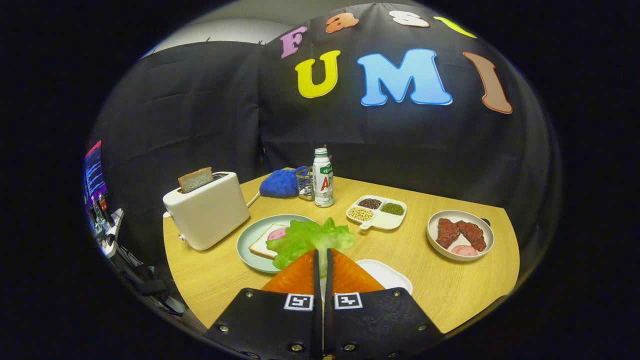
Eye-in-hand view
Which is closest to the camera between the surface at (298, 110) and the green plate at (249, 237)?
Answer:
green plate at (249, 237)
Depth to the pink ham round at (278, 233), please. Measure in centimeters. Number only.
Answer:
34.7
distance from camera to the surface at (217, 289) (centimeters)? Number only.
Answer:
20.0
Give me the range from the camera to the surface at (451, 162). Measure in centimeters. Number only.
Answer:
44.6
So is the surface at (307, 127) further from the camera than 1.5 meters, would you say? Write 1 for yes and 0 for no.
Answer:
0
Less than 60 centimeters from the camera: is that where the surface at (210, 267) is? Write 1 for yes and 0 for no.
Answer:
1
